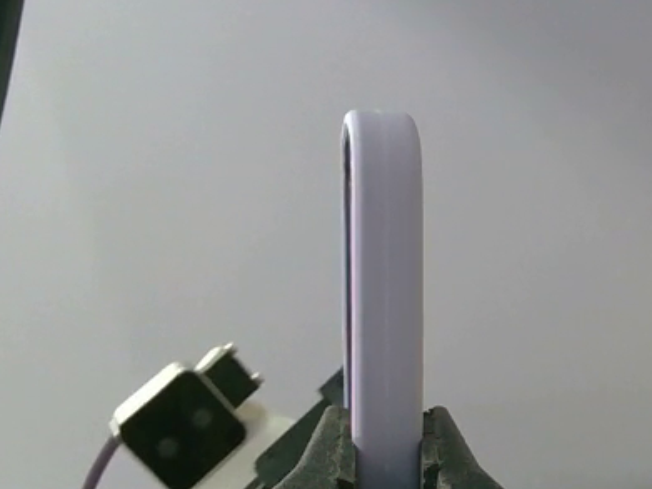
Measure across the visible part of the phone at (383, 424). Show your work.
Physical size: about 1.1 cm
Endpoints: (351, 424), (421, 424)
Apparent size = 421 - 351 = 70 px
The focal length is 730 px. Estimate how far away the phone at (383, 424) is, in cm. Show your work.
Depth = focal length * physical size / apparent size = 730 * 1.1 / 70 = 11.5 cm
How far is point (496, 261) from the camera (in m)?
0.749
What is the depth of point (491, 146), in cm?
73.4
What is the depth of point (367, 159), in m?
0.106
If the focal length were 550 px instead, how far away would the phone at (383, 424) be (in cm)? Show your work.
Depth = focal length * physical size / apparent size = 550 * 1.1 / 70 = 8.6 cm
